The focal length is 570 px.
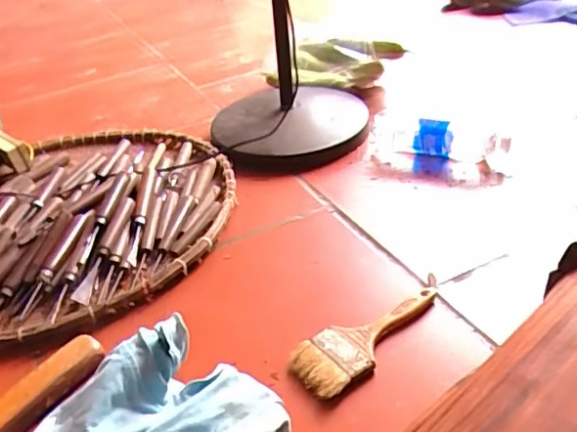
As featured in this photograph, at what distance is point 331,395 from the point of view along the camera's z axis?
1.725ft

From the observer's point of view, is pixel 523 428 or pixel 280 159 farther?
pixel 280 159

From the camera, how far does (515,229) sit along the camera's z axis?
2.796 ft

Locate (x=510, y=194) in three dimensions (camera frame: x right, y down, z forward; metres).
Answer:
(0.323, -0.031, 0.832)

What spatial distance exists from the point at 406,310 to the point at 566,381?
0.33 meters

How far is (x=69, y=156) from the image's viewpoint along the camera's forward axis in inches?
40.09

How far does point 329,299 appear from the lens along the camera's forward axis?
67.7 centimetres

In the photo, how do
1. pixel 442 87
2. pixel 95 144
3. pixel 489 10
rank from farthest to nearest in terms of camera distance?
pixel 489 10, pixel 442 87, pixel 95 144

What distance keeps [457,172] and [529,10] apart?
0.79m

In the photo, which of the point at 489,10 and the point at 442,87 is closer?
the point at 442,87

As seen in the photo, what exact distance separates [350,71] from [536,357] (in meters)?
0.87

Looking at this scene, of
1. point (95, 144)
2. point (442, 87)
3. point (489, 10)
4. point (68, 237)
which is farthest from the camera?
point (489, 10)

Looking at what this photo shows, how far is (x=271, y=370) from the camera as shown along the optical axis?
57.2 centimetres

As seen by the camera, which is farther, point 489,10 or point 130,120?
point 489,10

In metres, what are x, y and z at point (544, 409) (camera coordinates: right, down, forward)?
(0.120, 0.090, 0.268)

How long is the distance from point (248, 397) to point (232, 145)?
0.50 meters

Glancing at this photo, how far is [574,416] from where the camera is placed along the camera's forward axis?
0.854ft

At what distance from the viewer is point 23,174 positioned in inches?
38.38

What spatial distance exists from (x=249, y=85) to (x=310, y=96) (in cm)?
25.0

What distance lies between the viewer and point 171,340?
1.681 feet

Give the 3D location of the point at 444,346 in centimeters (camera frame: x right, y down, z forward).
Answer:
(15.9, 13.3, 58.4)

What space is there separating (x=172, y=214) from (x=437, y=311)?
1.264 ft

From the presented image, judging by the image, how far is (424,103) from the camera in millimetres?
1204
